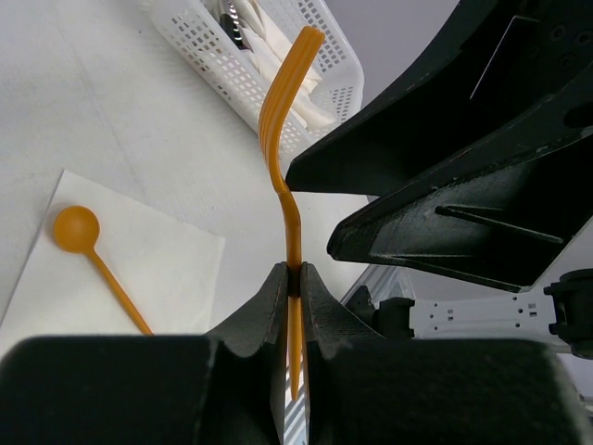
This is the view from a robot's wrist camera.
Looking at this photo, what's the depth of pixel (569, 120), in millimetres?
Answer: 104 mm
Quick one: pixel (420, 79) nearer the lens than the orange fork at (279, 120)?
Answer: no
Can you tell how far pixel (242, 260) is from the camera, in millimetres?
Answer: 498 mm
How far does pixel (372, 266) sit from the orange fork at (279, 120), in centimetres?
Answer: 72.4 cm
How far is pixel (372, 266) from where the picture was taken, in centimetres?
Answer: 79.4 cm
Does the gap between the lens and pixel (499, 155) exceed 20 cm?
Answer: no
